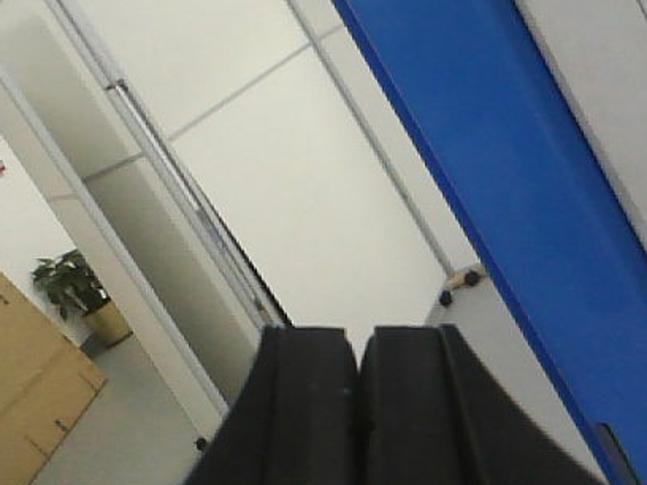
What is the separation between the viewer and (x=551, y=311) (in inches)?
10.86

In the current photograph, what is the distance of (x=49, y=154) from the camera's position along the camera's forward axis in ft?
6.90

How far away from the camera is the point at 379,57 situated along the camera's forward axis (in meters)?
0.26

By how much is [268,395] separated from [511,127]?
172 millimetres

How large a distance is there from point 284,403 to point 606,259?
19.1cm

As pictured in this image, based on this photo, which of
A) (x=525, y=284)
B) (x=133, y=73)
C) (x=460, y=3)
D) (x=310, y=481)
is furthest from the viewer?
(x=133, y=73)

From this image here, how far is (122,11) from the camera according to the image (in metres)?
2.27

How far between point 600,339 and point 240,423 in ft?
0.69

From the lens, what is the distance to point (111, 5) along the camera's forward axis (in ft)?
7.38

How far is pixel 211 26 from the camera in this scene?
8.352ft

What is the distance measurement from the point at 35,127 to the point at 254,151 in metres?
0.69

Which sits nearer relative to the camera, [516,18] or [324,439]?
[324,439]

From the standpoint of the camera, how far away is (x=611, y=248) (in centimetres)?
25.6

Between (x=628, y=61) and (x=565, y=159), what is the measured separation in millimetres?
36

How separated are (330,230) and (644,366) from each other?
7.886 ft

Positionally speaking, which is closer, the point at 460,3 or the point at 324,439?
the point at 324,439

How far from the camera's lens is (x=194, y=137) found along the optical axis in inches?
91.99

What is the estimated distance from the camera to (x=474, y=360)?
0.345 ft

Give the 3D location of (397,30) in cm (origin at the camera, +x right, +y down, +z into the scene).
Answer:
(2.3, -6.7, 24.3)

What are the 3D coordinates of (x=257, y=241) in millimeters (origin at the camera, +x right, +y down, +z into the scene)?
(-200, -3, 2408)

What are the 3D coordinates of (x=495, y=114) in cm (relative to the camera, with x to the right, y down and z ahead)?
(5.5, -4.1, 24.6)

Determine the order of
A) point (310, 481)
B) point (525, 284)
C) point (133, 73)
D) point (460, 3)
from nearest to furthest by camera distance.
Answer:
1. point (310, 481)
2. point (460, 3)
3. point (525, 284)
4. point (133, 73)

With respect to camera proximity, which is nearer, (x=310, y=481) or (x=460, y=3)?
(x=310, y=481)
